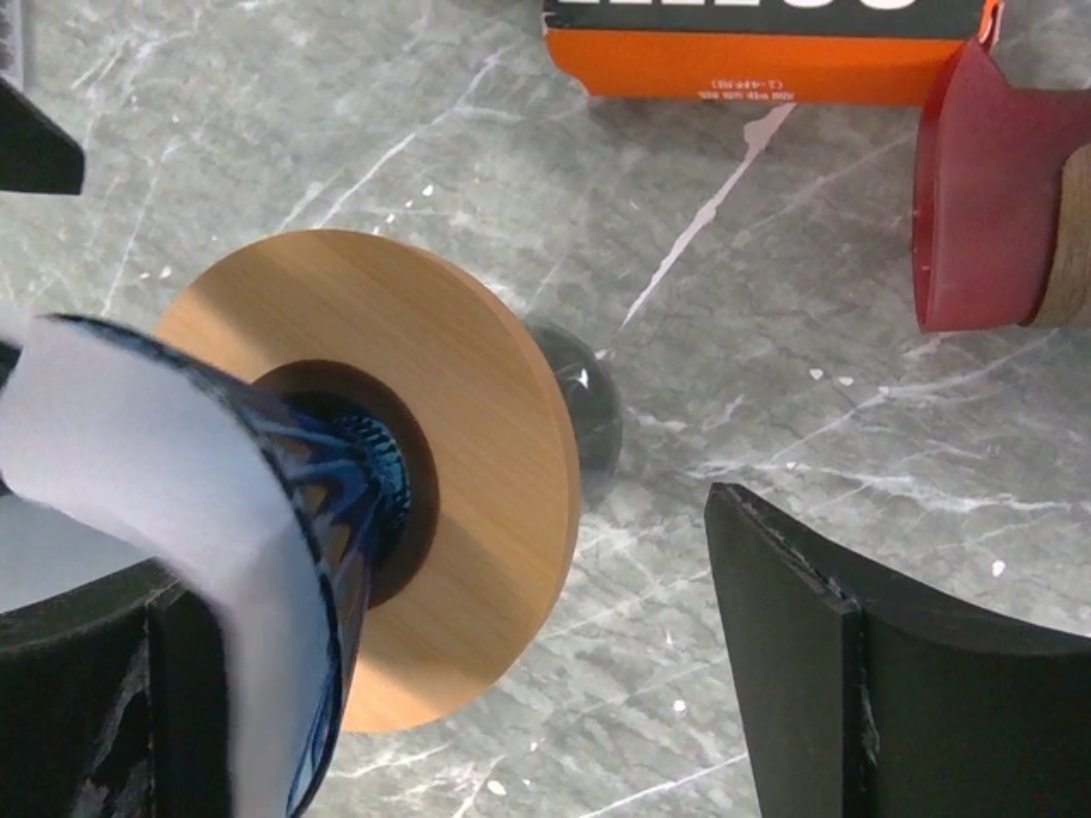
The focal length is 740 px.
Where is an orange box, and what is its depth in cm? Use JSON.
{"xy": [856, 51], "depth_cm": 21.6}
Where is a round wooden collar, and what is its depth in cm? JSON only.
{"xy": [334, 297], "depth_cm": 16.9}
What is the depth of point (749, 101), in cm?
27.2
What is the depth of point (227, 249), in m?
0.35
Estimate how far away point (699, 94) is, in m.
0.26
